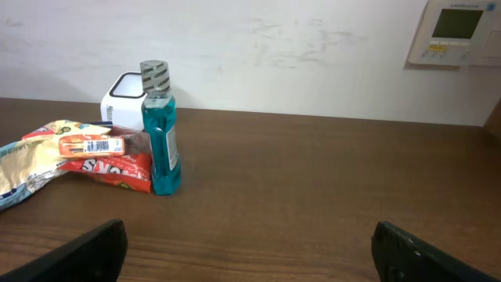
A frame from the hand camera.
Operator: Where, left or right, would the Listerine bottle at (159, 104) be in a top-bottom flipped copy of the picture?
Robot: left
Operator: If the red snack bag at (122, 171) is the target, which direction of camera turn would correct the aim, left or right?
Robot: left
